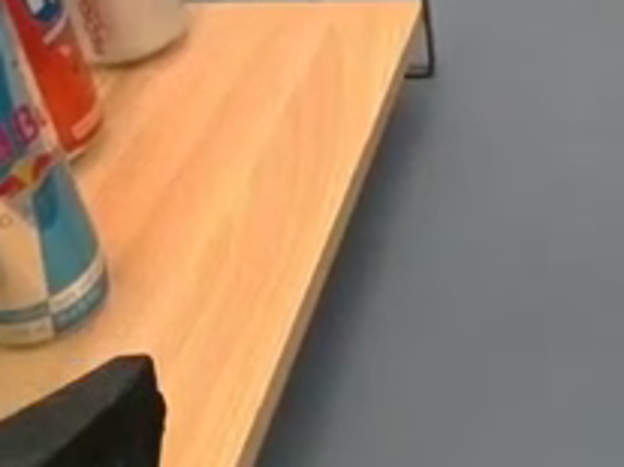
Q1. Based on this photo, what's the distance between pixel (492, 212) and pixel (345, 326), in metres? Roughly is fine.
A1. 0.10m.

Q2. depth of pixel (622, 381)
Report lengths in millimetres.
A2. 374mm.

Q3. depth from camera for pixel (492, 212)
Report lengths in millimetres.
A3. 471mm.

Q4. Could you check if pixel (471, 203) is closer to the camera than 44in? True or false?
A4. True.

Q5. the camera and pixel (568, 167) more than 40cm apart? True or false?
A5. True.

